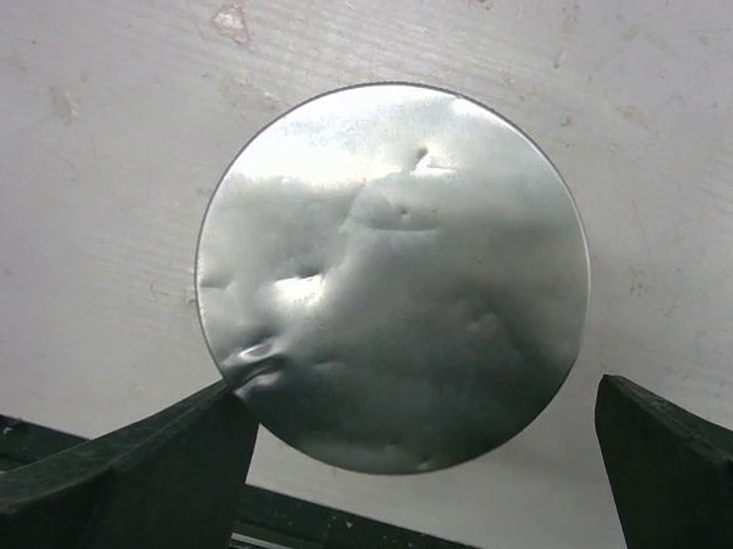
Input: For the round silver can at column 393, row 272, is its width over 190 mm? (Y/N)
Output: N
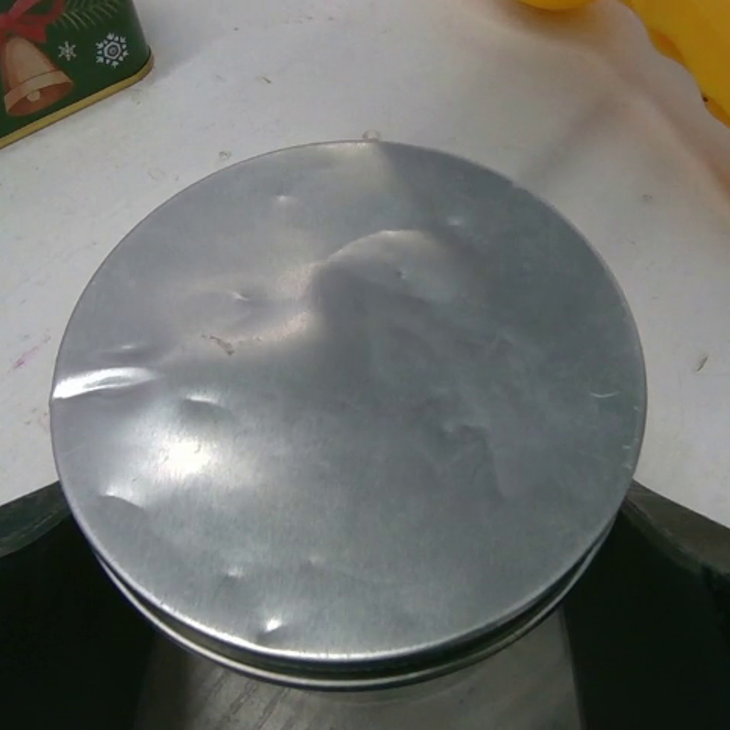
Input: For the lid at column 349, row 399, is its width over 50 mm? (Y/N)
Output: Y
